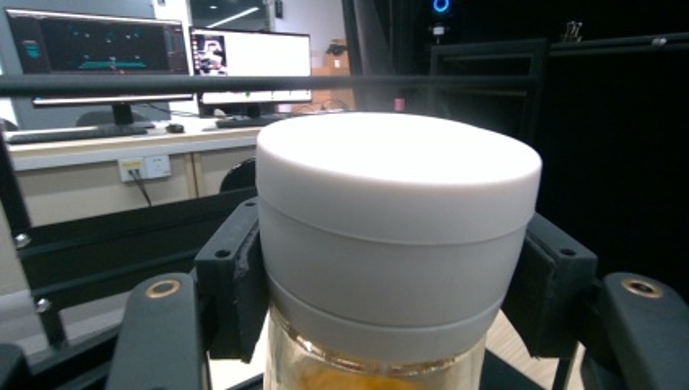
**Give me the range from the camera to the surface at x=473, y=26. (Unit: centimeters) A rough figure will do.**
137 centimeters

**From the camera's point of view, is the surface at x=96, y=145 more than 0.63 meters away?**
yes

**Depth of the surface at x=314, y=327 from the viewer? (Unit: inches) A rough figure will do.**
3 inches

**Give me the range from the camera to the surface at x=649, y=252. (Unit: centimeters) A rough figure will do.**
102 centimeters

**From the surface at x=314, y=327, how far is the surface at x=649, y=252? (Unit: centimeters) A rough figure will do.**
131 centimeters

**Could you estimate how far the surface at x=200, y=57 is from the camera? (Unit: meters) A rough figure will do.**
1.67 meters

